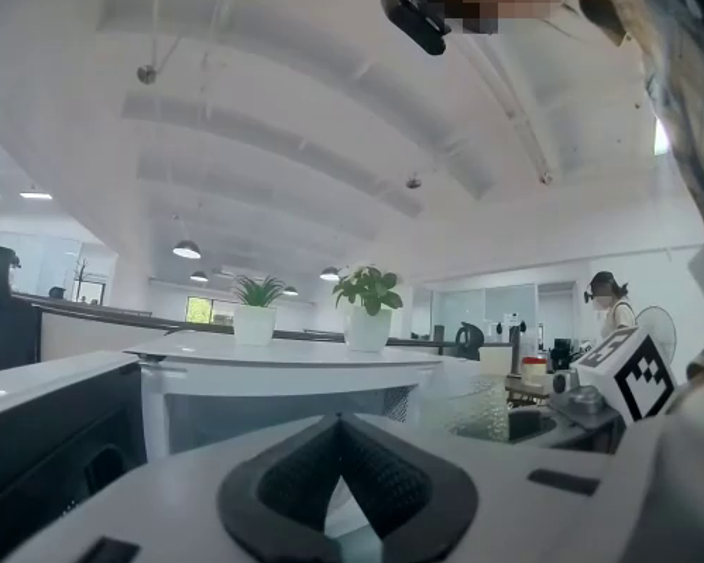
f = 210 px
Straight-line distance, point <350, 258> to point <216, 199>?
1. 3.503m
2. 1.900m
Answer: 1
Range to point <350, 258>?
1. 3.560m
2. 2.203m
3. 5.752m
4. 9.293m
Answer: 3
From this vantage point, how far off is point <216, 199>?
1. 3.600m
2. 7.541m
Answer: 1
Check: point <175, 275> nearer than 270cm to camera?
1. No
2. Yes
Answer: 1
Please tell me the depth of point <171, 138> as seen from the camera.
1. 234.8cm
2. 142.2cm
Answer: 1
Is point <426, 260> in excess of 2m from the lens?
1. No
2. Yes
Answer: 2
